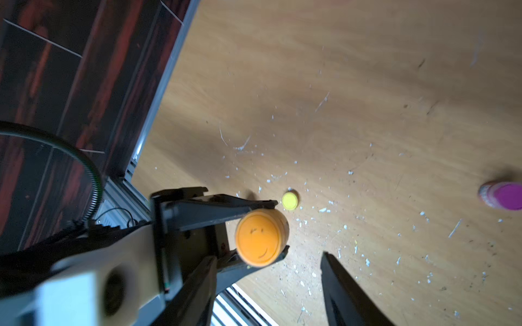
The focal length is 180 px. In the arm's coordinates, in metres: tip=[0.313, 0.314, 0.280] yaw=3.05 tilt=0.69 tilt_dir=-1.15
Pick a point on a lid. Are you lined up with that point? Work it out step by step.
Lid: pixel (261, 237)
Going straight down, the gripper lands at: (278, 251)
Error right in the image ≈ -0.012 m
Error up in the image ≈ 0.008 m
Image right, in the arm's axes = (cos(yaw), sin(yaw)) = (cos(3.05), sin(3.05)) = (-0.996, 0.091)
Image up, in the arm's axes = (-sin(yaw), cos(yaw)) = (-0.091, -0.996)
Move = error right × image right + error up × image up = -0.012 × (-0.996, 0.091) + 0.008 × (-0.091, -0.996) = (0.011, -0.009) m
Goal = tip + move = (0.313, 0.314) + (0.011, -0.009) = (0.324, 0.305) m
Distance to move = √(0.011² + (-0.009)²) = 0.014 m
Lined up (within 0.02 m)? 0.014 < 0.02, so yes
